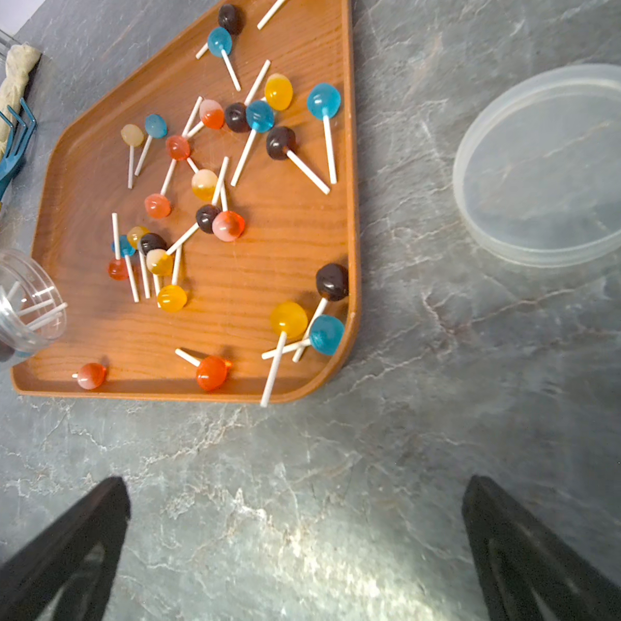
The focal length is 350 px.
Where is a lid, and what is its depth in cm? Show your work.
Location: (568, 162)
Endpoints: (530, 78), (613, 250)
Span in pixels = √((613 - 530)² + (250 - 78)²) = 191 px
Actual span ≈ 5.9 cm
Distance = focal length × actual span / span in pixels = 350 × 5.9 / 191 = 10.8 cm
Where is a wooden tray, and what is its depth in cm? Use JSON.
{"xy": [237, 279], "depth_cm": 17.6}
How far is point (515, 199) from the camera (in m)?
0.116
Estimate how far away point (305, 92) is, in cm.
17.6
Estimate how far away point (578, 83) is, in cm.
10.9
